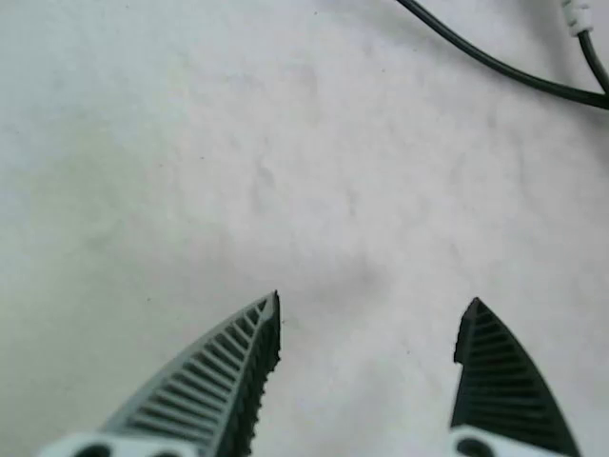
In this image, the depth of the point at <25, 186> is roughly 18.9 centimetres.
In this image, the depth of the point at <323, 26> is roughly 17.1 centimetres.
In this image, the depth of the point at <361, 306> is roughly 16.0 centimetres.
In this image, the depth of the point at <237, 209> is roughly 17.1 centimetres.
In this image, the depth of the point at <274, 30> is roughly 17.5 centimetres.
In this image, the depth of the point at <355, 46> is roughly 16.8 centimetres.
